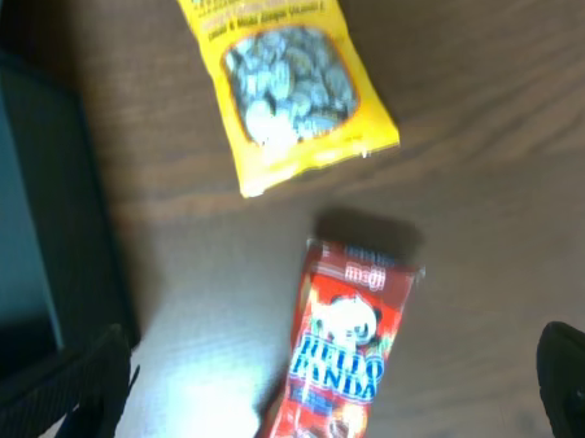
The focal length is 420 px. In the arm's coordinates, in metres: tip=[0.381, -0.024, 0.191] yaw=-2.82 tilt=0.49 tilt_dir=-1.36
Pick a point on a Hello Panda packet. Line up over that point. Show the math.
Hello Panda packet: pixel (356, 284)
Where the gripper would land: (314, 277)
Offset right in the picture ~ 0.025 m
Offset up in the picture ~ -0.004 m
Picture right, in the arm's axes = (cos(yaw), sin(yaw)) = (cos(-2.82), sin(-2.82)) = (-0.949, -0.316)
Picture up, in the arm's axes = (-sin(yaw), cos(yaw)) = (0.316, -0.949)
Move = offset right * picture right + offset up * picture up = 0.025 * (-0.949, -0.316) + (-0.004) * (0.316, -0.949) = (-0.025, -0.004) m
Goal = tip + move = (0.381, -0.024) + (-0.025, -0.004) = (0.356, -0.028) m
Distance to move = sqrt((-0.025)**2 + (-0.004)**2) = 0.025 m
Lined up before moving (within 0.02 m)? 0.025 >= 0.02, so no
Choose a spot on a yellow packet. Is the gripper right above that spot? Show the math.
Yellow packet: pixel (308, 119)
Where the gripper would land: (314, 277)
Offset right in the picture ~ -0.004 m
Offset up in the picture ~ 0.097 m
Picture right, in the arm's axes = (cos(yaw), sin(yaw)) = (cos(-2.82), sin(-2.82)) = (-0.949, -0.316)
Picture up, in the arm's axes = (-sin(yaw), cos(yaw)) = (0.316, -0.949)
Move = offset right * picture right + offset up * picture up = -0.004 * (-0.949, -0.316) + 0.097 * (0.316, -0.949) = (0.034, -0.091) m
Goal = tip + move = (0.381, -0.024) + (0.034, -0.091) = (0.415, -0.115) m
Distance to move = sqrt(0.034**2 + (-0.091)**2) = 0.097 m
Lined up (within 0.02 m)? 0.097 >= 0.02, so no
